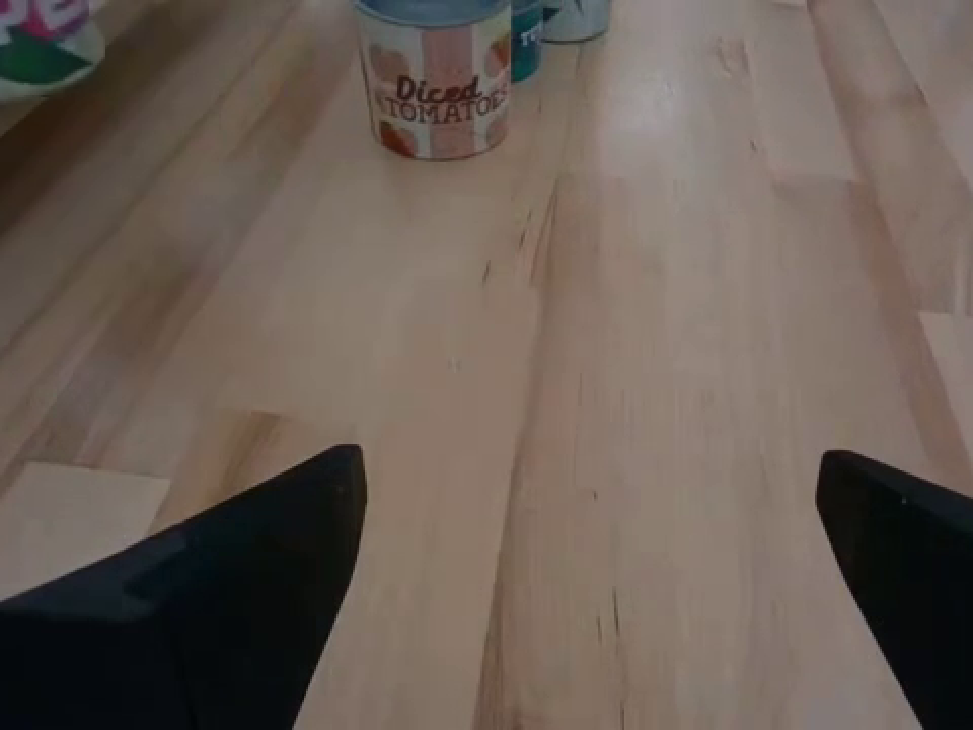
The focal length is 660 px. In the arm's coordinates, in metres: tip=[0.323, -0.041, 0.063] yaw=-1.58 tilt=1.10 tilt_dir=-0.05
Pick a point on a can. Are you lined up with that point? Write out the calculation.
Can: at (432, 43)
Where the gripper would land if lowered vertically: (568, 647)
Gap right in the picture ≈ -0.054 m
Gap up in the picture ≈ 0.200 m
Picture right, in the arm's axes = (cos(yaw), sin(yaw)) = (cos(-1.58), sin(-1.58)) = (-0.009, -1.000)
Picture up, in the arm's axes = (-sin(yaw), cos(yaw)) = (1.000, -0.009)
Move = gap right × picture right + gap up × picture up = -0.054 × (-0.009, -1.000) + 0.200 × (1.000, -0.009) = (0.200, 0.052) m
Goal = tip + move = (0.323, -0.041) + (0.200, 0.052) = (0.523, 0.011) m
Distance to move = √(0.200² + 0.052²) = 0.207 m
Lined up (within 0.02 m)? 0.207 ≥ 0.02, so no
